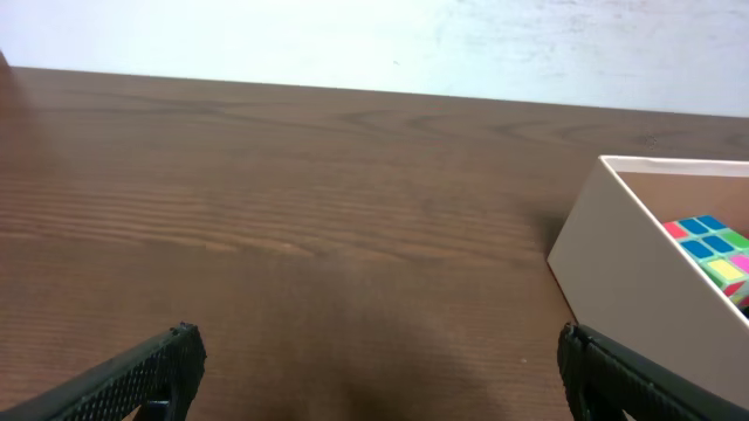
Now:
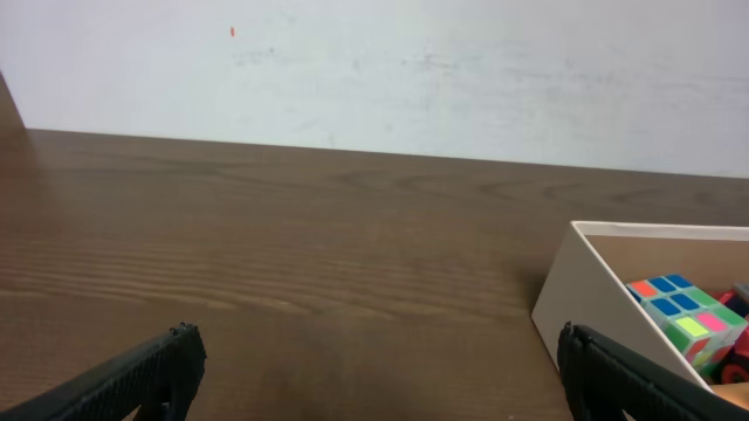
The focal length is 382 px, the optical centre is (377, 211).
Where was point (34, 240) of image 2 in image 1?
[23, 181]
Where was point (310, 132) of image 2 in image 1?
[312, 70]
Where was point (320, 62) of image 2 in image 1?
out of view
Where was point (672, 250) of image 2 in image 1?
[708, 189]
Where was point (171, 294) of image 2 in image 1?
[168, 236]
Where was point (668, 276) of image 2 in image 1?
[700, 217]
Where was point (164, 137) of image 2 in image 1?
[157, 76]
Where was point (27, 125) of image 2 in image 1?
[11, 63]
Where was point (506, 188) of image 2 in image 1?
[521, 129]
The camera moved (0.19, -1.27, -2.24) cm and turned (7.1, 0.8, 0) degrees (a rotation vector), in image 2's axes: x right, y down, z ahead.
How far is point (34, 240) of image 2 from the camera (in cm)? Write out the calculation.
Same point in image 1: (23, 181)
Lens distortion: small
Corrected for the turn = (23, 181) rotated by (-7.1, -0.8, 0) degrees = (14, 228)
Parallax in x = 14 − 34 = -20 px
Pixels from centre = 14 − 377 = -363 px
Depth = (focal length × move right − pixels from centre × move ahead) / parallax = (382 × 0.19 − (-363) × (-2.24)) / (-20) = (72.58 − 813.12) / (-20) = -740.54 / (-20) = 37.0 cm
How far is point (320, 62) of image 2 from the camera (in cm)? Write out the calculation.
Same point in image 1: out of view, so can't triangulate
Depth by eye ≈ 53.6 cm
